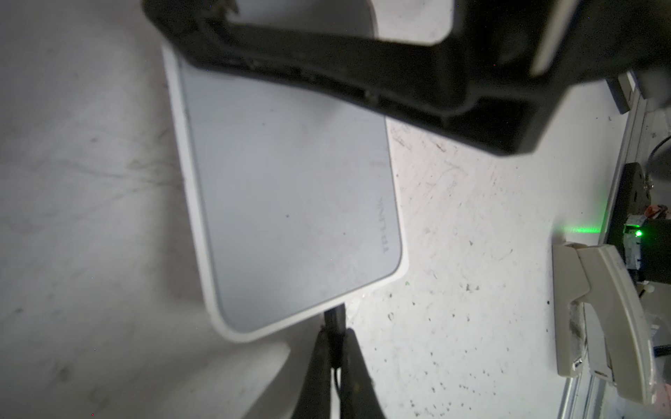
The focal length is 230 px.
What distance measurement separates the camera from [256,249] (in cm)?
6.9

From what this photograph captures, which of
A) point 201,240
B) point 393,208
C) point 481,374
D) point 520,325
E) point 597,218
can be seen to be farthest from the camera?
point 597,218

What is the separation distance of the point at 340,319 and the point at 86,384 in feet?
0.246

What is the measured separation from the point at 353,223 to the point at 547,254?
20.1 cm

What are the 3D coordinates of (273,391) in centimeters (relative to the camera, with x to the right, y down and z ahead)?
(-2.3, 6.6, 8.8)

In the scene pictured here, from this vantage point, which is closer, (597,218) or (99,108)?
(99,108)

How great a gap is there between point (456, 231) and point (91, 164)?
160 millimetres

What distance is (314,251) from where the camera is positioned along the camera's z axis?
0.078 meters

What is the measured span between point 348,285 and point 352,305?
28 millimetres

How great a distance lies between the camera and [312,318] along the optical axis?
0.317ft

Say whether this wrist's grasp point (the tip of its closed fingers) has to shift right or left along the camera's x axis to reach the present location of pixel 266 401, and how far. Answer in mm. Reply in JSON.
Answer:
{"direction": "left", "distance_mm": 24}

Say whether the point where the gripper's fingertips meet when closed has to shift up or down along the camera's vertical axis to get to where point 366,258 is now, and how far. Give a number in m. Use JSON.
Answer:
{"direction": "up", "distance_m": 0.032}

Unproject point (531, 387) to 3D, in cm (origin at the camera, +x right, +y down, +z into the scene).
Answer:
(14.7, 12.8, 17.5)

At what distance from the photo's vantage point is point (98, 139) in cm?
6.6

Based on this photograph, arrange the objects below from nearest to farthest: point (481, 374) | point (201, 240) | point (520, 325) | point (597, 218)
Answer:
point (201, 240), point (481, 374), point (520, 325), point (597, 218)

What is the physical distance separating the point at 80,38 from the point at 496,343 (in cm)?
23.8

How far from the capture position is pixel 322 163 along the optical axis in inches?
3.18

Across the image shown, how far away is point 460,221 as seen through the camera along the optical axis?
0.463ft

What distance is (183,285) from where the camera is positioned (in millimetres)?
75

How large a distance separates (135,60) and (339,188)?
72 mm

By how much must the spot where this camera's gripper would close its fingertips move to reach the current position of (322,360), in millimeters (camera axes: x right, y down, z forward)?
(-3, -5, -19)

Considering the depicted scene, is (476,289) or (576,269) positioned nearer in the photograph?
(476,289)

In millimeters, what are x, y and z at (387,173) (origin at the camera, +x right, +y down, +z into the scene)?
(21, -12, 93)

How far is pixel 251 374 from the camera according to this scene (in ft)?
0.278

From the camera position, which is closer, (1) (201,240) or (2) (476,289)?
(1) (201,240)

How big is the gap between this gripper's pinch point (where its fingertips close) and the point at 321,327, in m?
0.007

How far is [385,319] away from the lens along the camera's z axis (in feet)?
0.371
